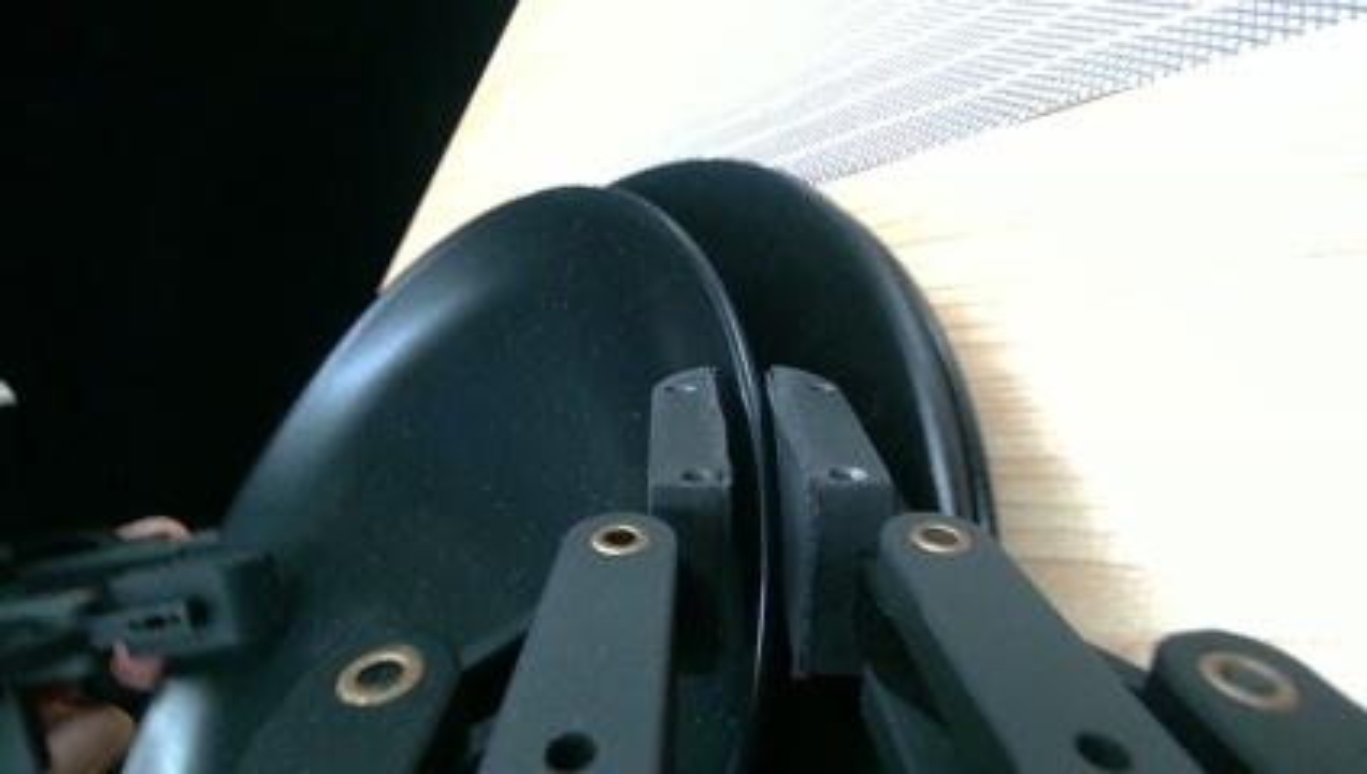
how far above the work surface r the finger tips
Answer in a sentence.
The tool tip's height over the work surface is 3.8 cm.
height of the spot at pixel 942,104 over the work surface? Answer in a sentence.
Relative to the work surface, the height of the spot at pixel 942,104 is 0.0 cm.
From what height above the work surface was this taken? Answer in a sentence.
The camera is 11.3 cm above the work surface.
